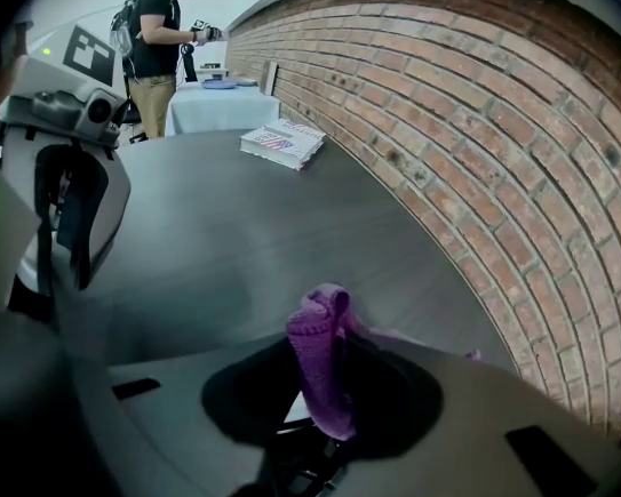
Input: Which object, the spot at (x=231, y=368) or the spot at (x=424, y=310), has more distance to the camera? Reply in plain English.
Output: That would be the spot at (x=424, y=310).
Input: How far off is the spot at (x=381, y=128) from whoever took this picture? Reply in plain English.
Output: The camera is 42.6 centimeters from the spot at (x=381, y=128).
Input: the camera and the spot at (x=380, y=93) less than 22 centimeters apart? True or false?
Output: false
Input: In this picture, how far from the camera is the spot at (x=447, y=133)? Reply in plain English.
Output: Roughly 28.5 centimeters.
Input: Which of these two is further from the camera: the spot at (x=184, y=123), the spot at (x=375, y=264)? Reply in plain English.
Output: The spot at (x=184, y=123) is further away.
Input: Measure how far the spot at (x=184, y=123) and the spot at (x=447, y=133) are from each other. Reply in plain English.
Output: About 113.1 centimeters apart.
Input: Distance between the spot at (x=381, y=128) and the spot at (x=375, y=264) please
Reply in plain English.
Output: approx 42.1 centimeters
